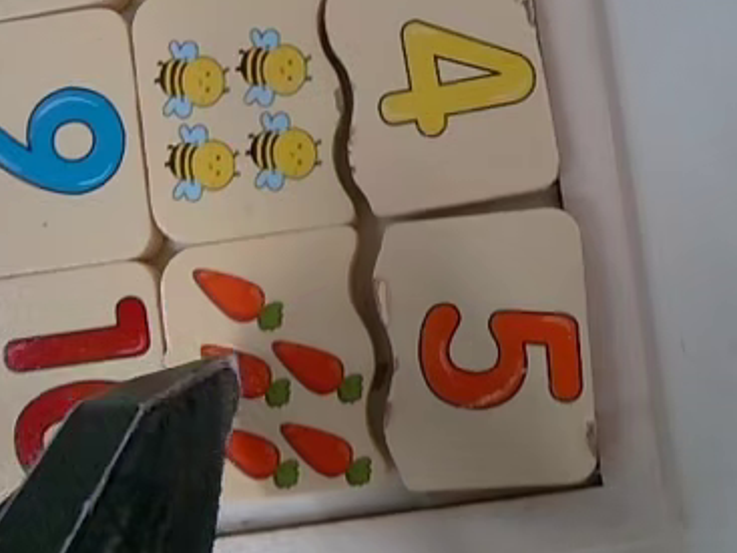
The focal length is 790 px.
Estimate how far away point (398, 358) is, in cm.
10.9
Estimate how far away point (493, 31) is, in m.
0.107
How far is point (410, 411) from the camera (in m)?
0.109
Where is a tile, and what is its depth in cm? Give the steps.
Location: (239, 85)
Endpoints: (144, 122), (341, 95)
Apparent size = √((341 − 144)² + (122 − 95)²) = 199 px
True size ≈ 2.8 cm
Distance = focal length × true size ÷ apparent size = 790 × 2.8 ÷ 199 = 11.1 cm
